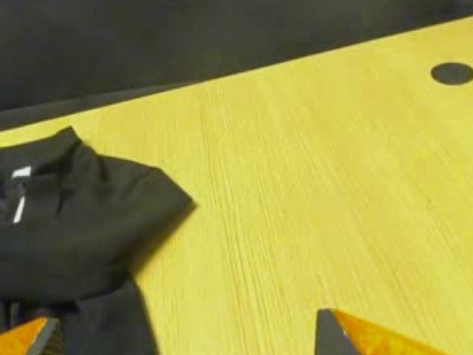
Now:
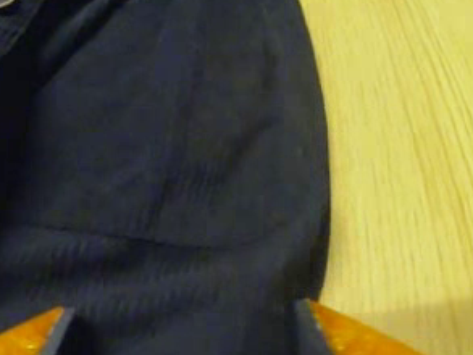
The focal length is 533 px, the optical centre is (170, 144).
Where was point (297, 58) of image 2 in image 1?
out of view
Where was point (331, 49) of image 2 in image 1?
out of view
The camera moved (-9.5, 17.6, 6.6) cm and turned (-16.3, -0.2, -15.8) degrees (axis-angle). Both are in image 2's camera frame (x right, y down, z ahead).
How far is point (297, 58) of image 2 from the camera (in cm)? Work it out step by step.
In image 1: out of view, so can't triangulate
Depth ≈ 23.4 cm
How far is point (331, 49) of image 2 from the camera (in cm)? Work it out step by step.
In image 1: out of view, so can't triangulate
Depth ≈ 24.6 cm
